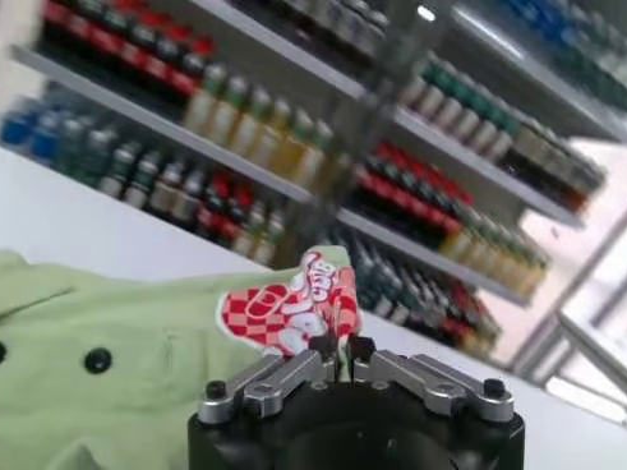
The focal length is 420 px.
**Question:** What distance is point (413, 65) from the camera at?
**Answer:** approx. 3.7 feet

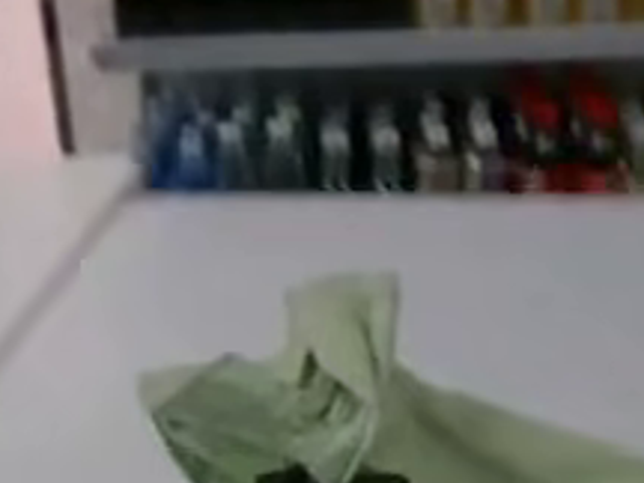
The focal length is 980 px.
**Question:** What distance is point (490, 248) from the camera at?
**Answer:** approx. 1.8 feet

